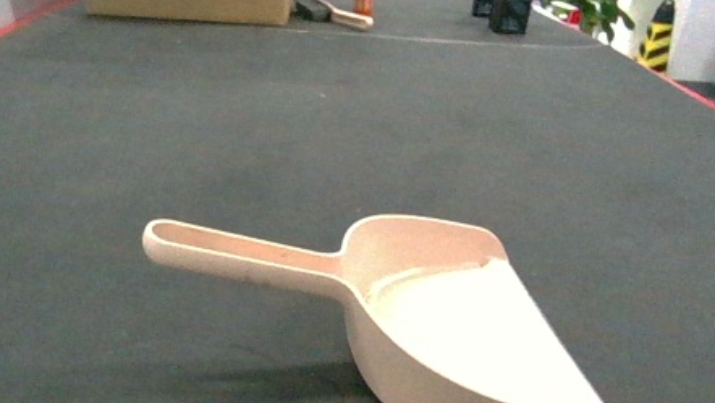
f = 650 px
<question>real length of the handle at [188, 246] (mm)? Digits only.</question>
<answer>118</answer>
